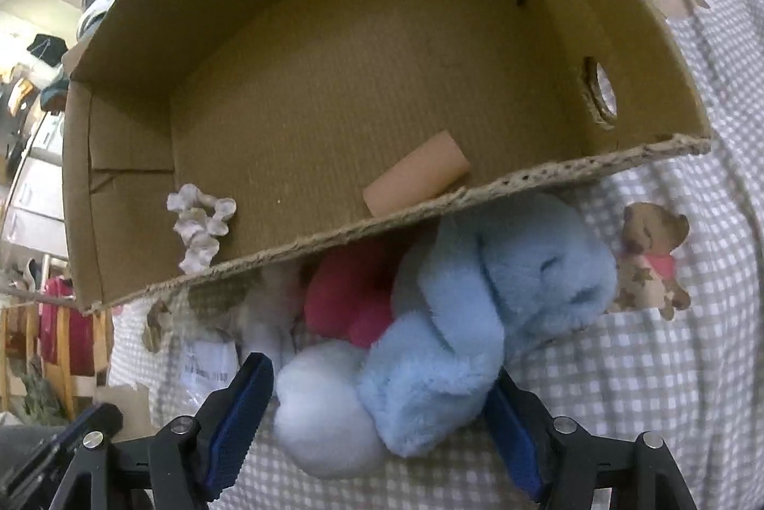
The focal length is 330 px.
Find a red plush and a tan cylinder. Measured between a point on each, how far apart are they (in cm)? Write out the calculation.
Red plush: pixel (355, 299), depth ≈ 12.8 cm
Tan cylinder: pixel (417, 180), depth ≈ 14.2 cm
Offset across the image ≈ 5.7 cm
Depth offset = 14.2 - 12.8 = 1.4 cm
Total distance = sqrt(offset across the image^2 + depth offset^2) = sqrt(5.7^2 + 1.4^2) = 5.9 cm
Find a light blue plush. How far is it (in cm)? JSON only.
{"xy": [489, 315], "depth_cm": 7.5}
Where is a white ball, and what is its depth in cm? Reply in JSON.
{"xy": [328, 426], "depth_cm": 8.2}
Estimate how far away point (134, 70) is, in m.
0.171
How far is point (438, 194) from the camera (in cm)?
14.4
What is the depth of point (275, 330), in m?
0.163
